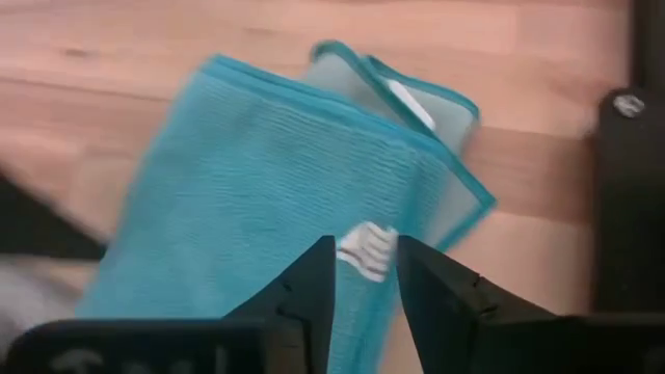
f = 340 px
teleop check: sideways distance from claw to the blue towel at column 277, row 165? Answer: left 3.8 cm
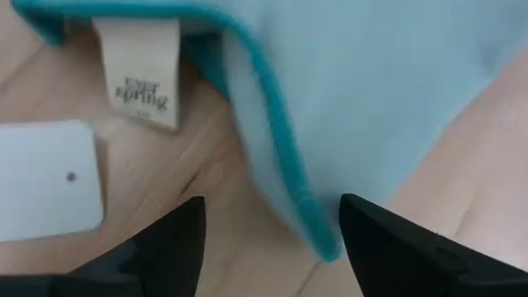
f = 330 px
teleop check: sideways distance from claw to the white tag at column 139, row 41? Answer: left 4.0 cm
